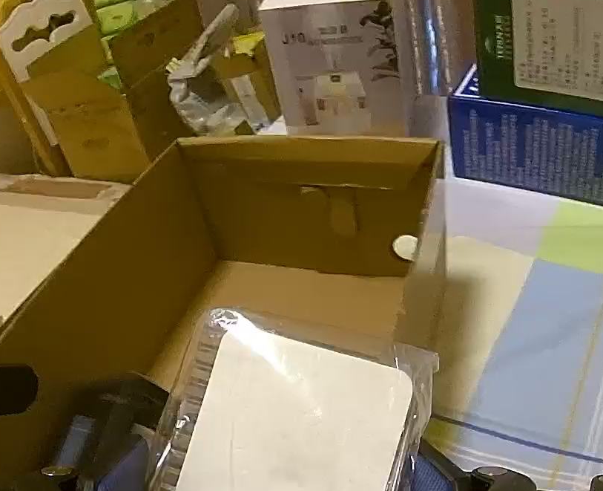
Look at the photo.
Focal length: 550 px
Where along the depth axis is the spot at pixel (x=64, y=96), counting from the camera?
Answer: The distance from the camera to the spot at pixel (x=64, y=96) comes out to 45.7 inches.
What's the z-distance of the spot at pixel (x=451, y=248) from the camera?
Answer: Looking through the camera, the spot at pixel (x=451, y=248) is about 18.5 inches away.
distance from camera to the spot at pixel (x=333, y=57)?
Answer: The spot at pixel (x=333, y=57) appears at a camera distance of 21.3 inches.
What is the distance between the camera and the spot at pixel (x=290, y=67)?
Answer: From the lens, the spot at pixel (x=290, y=67) is about 22.1 inches away.
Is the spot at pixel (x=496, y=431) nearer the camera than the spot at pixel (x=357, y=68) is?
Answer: Yes
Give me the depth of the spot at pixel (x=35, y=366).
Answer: From where the picture was taken, the spot at pixel (x=35, y=366) is about 12.0 inches away.
